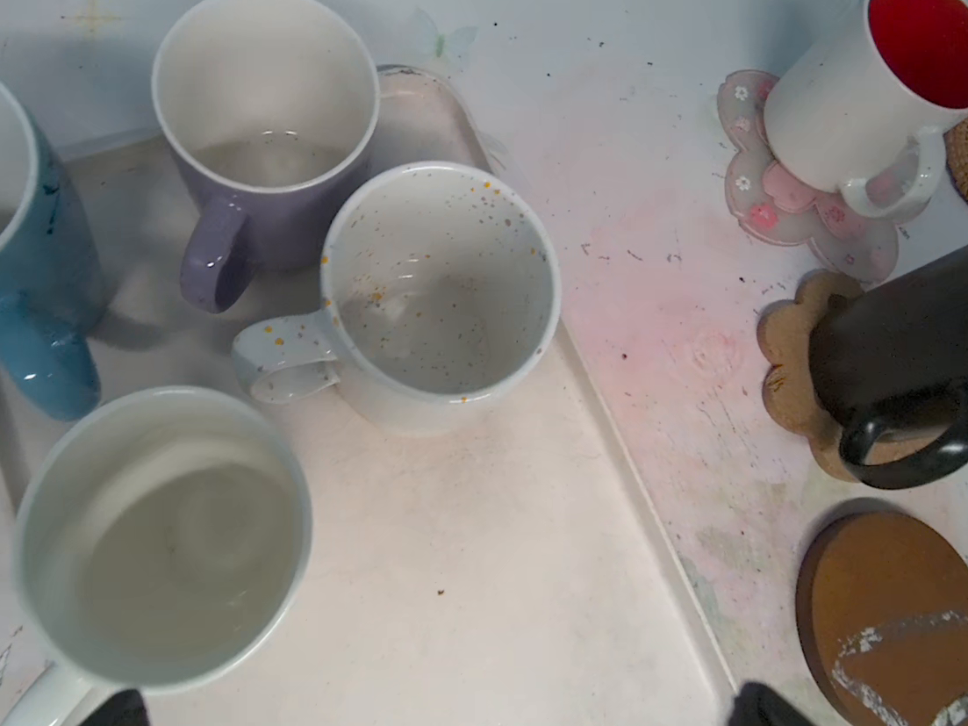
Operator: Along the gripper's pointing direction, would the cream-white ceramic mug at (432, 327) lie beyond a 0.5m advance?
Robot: No.
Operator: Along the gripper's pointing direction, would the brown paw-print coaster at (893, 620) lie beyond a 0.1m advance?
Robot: Yes.
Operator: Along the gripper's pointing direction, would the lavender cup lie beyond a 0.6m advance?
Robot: No.
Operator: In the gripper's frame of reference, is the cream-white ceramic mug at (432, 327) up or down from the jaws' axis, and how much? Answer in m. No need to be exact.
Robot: 0.04 down
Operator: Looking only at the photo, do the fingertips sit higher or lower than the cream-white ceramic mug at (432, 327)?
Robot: Lower.
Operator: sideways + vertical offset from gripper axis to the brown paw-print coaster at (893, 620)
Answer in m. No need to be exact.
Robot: 0.24 to the right / 0.17 down
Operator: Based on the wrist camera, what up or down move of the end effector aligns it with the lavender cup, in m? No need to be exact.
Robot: 0.06 up
